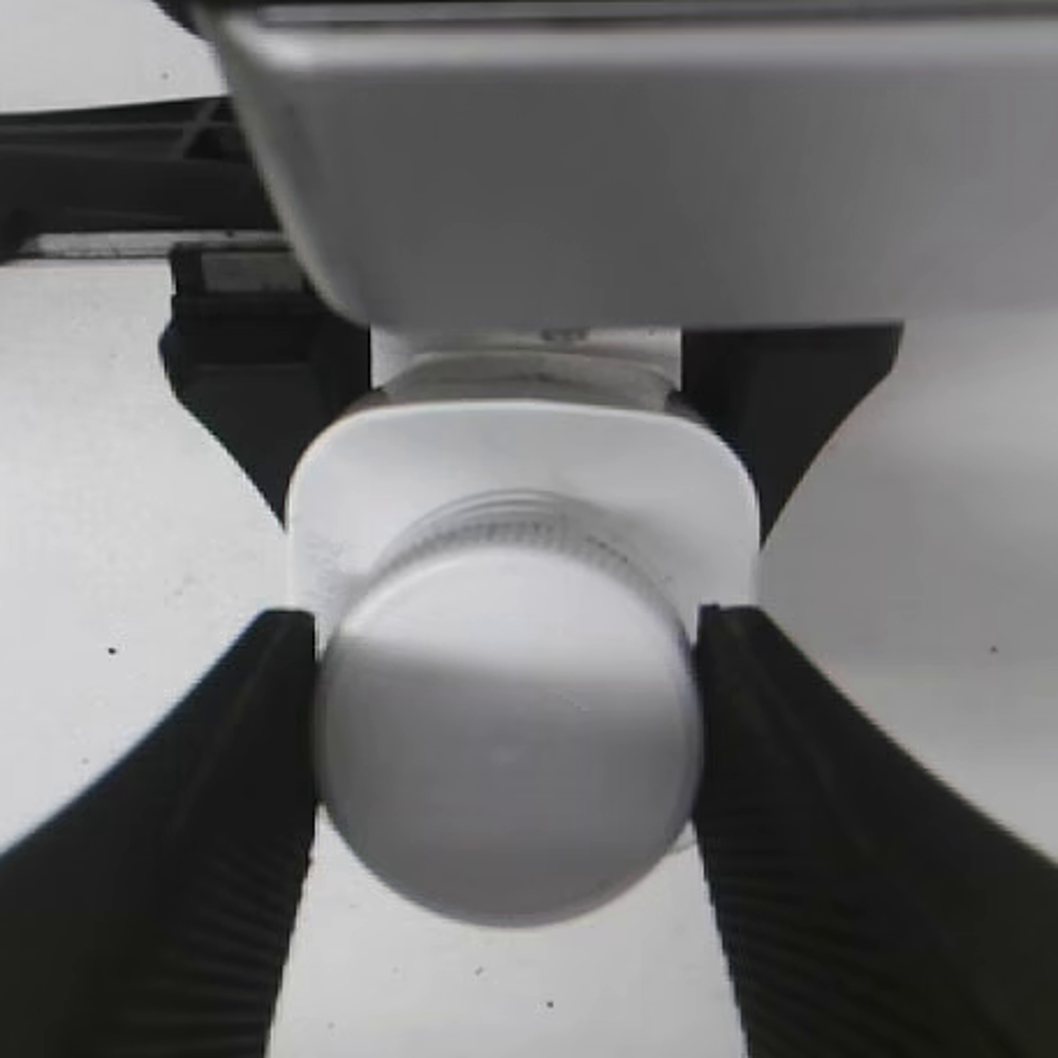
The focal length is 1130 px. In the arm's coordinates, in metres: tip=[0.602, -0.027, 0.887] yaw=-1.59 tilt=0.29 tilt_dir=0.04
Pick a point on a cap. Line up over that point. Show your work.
Cap: pixel (508, 760)
Going straight down, the gripper lands at: (510, 698)
Error right in the image ≈ 0.000 m
Error up in the image ≈ 0.001 m
Image right, in the arm's axes = (cos(yaw), sin(yaw)) = (cos(-1.59), sin(-1.59)) = (-0.019, -1.000)
Image up, in the arm's axes = (-sin(yaw), cos(yaw)) = (1.000, -0.019)
Move = error right × image right + error up × image up = 0.000 × (-0.019, -1.000) + 0.001 × (1.000, -0.019) = (0.001, 0.000) m
New position = tip + move = (0.602, -0.027) + (0.001, 0.000) = (0.603, -0.027) m
Length of the move = √(0.001² + 0.000²) = 0.001 m
Lined up to begin with (within 0.02 m)? 0.001 < 0.02, so yes
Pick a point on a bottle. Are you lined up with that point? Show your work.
Bottle: pixel (517, 468)
Going straight down, the gripper lands at: (510, 698)
Error right in the image ≈ 0.001 m
Error up in the image ≈ 0.024 m
Image right, in the arm's axes = (cos(yaw), sin(yaw)) = (cos(-1.59), sin(-1.59)) = (-0.019, -1.000)
Image up, in the arm's axes = (-sin(yaw), cos(yaw)) = (1.000, -0.019)
Move = error right × image right + error up × image up = 0.001 × (-0.019, -1.000) + 0.024 × (1.000, -0.019) = (0.024, -0.001) m
New position = tip + move = (0.602, -0.027) + (0.024, -0.001) = (0.626, -0.028) m
Length of the move = √(0.024² + (-0.001)²) = 0.024 m
Lined up (within 0.02 m)? 0.024 ≥ 0.02, so no
